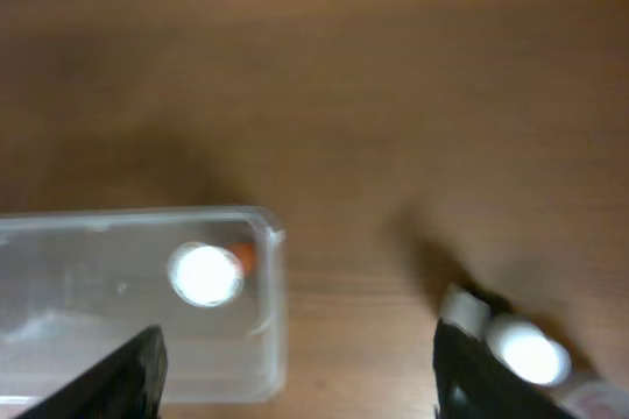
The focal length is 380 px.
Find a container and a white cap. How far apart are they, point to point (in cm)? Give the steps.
Container: at (41, 286), depth ≈ 37.3 cm
White cap: at (204, 268), depth ≈ 21.6 cm
Difference in the image plane ≈ 20.2 cm
Depth difference = 37.3 - 21.6 = 15.7 cm
Straight-line distance = √(difference in the image plane² + depth difference²) = √(20.2² + 15.7²) = 25.6 cm
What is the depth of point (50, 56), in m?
0.377
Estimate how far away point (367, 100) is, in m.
0.350
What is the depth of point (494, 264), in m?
0.339
